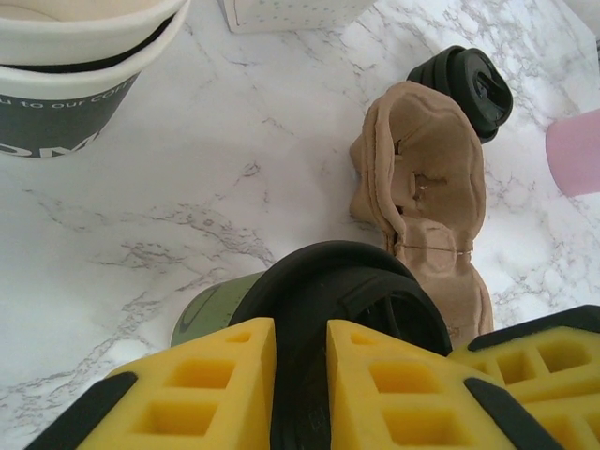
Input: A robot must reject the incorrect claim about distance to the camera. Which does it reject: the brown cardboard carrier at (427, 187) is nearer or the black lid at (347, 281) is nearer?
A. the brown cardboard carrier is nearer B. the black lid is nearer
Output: A.
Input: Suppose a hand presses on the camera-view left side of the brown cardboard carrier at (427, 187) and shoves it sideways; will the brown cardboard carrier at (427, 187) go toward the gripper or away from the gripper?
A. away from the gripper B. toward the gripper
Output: A.
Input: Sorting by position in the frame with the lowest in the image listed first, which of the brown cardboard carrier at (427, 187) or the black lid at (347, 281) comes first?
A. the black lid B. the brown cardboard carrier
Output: A.
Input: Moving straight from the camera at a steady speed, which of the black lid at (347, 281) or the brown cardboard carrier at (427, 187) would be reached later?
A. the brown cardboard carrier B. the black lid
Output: A.
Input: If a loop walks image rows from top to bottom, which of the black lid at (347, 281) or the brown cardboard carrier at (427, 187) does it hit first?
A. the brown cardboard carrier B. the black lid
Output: A.
